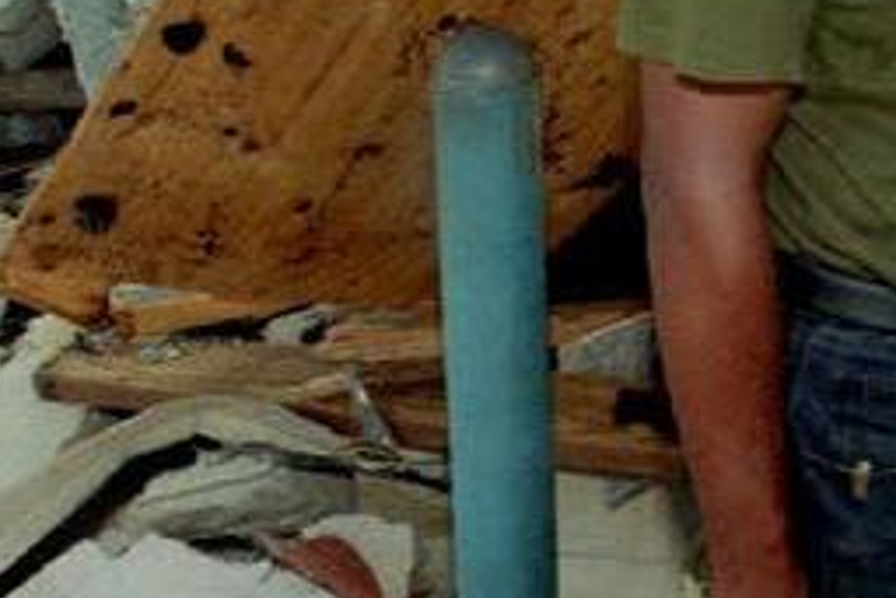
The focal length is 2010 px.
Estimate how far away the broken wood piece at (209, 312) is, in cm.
373.4
